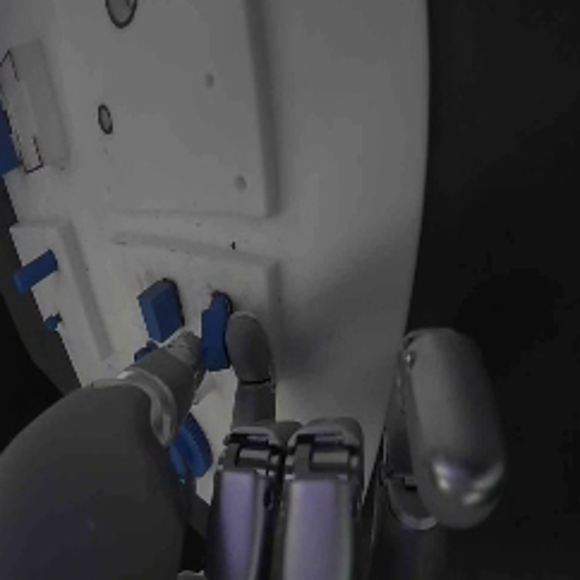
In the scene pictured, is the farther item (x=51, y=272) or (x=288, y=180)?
(x=51, y=272)

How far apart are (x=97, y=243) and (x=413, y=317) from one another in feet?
0.664

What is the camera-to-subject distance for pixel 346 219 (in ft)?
0.372

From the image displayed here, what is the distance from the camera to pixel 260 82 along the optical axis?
0.104m

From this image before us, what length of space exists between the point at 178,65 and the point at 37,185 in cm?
20.8

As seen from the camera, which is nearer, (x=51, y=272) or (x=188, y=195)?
(x=188, y=195)

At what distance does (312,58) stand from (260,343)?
87mm

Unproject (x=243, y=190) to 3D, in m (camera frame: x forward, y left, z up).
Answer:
(0.120, 0.016, 0.029)

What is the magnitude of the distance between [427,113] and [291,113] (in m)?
0.043

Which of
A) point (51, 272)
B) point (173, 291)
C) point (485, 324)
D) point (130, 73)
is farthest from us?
point (51, 272)

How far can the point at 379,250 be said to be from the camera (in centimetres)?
11.1

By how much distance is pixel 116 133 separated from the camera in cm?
14.2

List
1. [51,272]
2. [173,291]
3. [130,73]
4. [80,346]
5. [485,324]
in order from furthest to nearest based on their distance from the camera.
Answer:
[80,346] → [51,272] → [173,291] → [130,73] → [485,324]

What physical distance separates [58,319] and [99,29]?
251 mm

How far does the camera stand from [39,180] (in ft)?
0.728

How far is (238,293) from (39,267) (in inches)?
7.60

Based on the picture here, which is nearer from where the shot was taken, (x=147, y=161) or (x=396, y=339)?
(x=396, y=339)

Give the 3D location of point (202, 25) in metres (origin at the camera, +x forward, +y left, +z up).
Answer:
(0.101, 0.024, 0.075)

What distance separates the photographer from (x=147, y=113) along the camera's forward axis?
5.04 inches

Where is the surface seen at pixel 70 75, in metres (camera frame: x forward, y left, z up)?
(0.151, 0.115, 0.108)

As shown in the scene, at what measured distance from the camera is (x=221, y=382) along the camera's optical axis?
183 millimetres

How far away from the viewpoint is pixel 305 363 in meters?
0.145

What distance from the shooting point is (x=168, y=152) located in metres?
0.131
